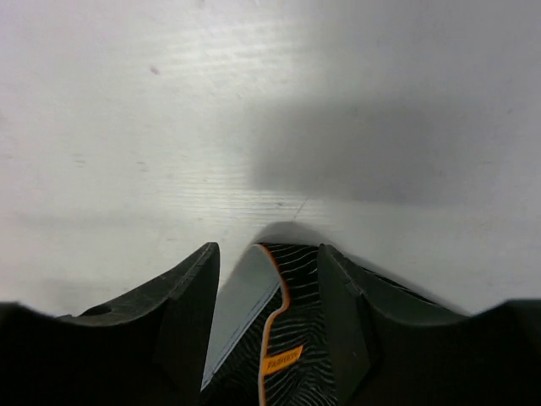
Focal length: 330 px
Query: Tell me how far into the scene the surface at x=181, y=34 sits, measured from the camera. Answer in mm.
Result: About 157 millimeters.
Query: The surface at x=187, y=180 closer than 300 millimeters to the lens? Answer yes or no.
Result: Yes.
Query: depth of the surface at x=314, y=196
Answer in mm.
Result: About 183 millimeters.
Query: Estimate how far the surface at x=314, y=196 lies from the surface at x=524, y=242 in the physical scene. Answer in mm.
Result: About 114 millimeters.
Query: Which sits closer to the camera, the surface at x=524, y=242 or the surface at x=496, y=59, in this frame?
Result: The surface at x=496, y=59.
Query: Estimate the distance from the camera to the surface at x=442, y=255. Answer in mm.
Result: About 185 millimeters.
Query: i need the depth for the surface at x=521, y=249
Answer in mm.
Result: About 176 millimeters.
